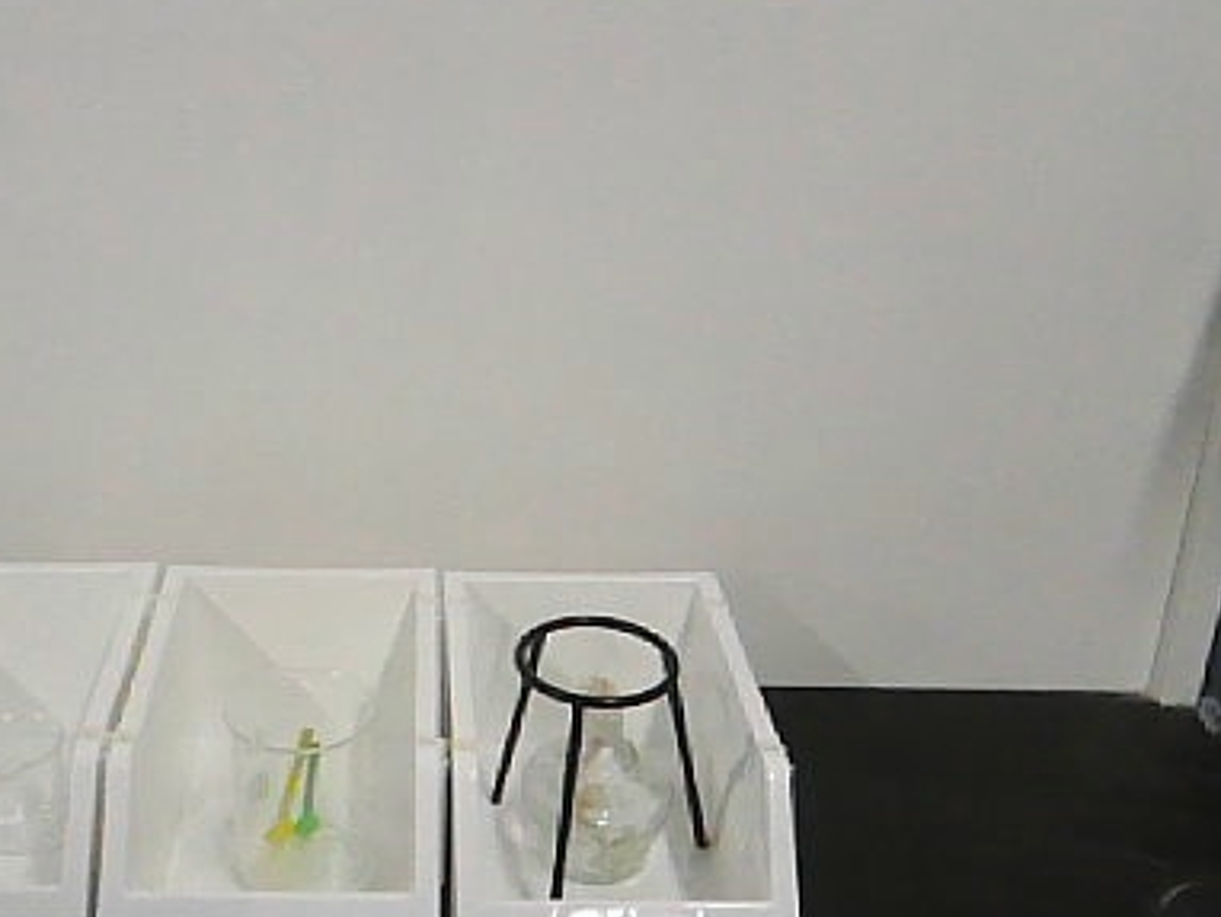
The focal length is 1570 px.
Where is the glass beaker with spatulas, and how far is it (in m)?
(292, 816), 0.819 m
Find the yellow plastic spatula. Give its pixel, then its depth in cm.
(286, 825), 82.3 cm
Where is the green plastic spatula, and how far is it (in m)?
(308, 822), 0.830 m
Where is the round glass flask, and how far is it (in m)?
(621, 755), 0.808 m
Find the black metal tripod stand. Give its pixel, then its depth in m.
(621, 621), 0.882 m
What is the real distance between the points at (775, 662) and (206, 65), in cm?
49.3
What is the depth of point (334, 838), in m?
0.84
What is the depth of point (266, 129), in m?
0.85
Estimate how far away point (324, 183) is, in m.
0.87
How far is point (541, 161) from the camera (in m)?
0.86
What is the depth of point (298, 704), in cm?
90.8
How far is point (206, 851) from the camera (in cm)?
83.5
